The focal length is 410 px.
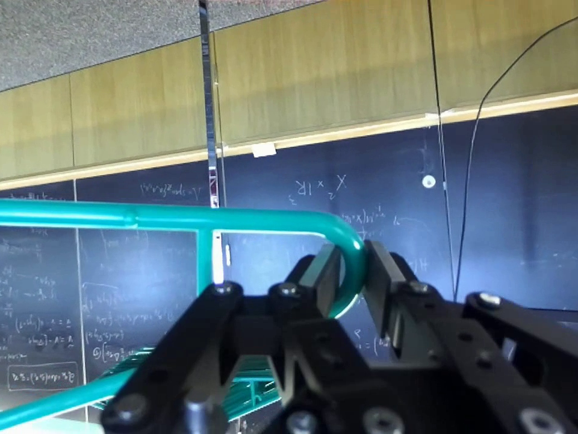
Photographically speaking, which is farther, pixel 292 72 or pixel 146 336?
pixel 146 336

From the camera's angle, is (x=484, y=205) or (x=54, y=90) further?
(x=54, y=90)

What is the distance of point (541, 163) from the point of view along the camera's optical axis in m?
1.747

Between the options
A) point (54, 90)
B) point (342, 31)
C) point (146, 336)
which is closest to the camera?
point (342, 31)

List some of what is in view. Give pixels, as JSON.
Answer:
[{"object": "held hanger", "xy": [158, 217]}]

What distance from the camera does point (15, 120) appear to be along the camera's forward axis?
2.698 metres

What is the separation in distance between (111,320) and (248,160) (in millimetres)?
1286

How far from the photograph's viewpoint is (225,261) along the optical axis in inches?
85.18

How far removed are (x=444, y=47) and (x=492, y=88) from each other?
0.924ft

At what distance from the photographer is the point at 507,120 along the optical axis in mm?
1787

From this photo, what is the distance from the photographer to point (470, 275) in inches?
71.90

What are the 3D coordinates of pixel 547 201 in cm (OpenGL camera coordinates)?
(105.1, 6.5, -174.1)

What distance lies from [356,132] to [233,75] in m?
0.741

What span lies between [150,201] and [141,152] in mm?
297

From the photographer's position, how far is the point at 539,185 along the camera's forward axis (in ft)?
5.743

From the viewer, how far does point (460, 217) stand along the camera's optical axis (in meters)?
1.832

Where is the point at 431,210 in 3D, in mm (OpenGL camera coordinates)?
(629, 28, -1866)

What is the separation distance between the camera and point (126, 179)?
2391mm
